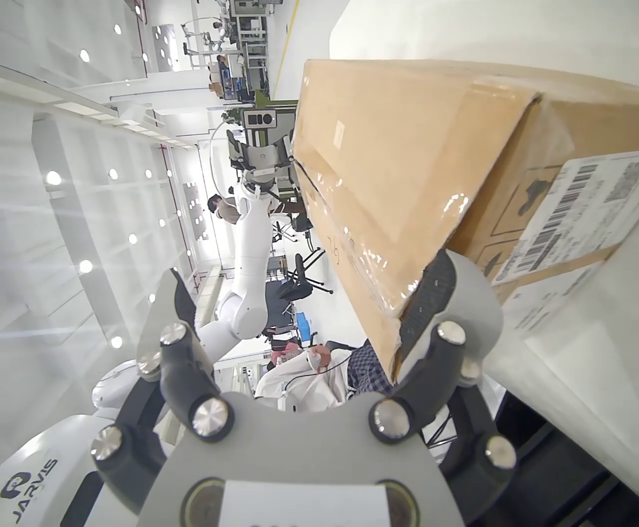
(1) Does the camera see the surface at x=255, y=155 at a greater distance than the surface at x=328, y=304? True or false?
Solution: False.
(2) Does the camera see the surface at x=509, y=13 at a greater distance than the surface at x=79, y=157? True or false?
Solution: False.
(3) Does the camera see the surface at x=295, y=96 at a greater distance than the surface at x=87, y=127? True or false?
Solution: False.
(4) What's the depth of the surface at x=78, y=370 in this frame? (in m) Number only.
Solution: 3.63
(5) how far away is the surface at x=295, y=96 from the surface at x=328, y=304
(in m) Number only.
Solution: 2.92
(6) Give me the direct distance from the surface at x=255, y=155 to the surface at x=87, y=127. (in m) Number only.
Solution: 5.99
